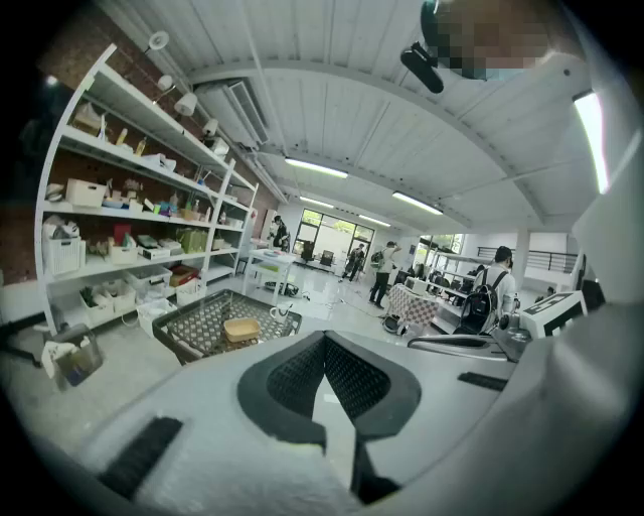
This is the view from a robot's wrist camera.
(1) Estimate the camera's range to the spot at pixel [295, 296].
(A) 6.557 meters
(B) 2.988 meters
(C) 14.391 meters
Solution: (B) 2.988 meters
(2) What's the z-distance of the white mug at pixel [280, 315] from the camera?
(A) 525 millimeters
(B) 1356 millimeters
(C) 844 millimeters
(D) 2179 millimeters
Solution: (C) 844 millimeters
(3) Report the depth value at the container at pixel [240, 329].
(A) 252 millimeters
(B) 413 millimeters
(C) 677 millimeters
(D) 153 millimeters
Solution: (C) 677 millimeters
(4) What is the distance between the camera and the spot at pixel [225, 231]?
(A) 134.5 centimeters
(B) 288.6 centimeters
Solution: (B) 288.6 centimeters
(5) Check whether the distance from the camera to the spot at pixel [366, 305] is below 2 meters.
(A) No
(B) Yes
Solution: (A) No
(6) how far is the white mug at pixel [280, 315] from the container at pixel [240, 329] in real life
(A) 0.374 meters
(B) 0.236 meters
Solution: (B) 0.236 meters
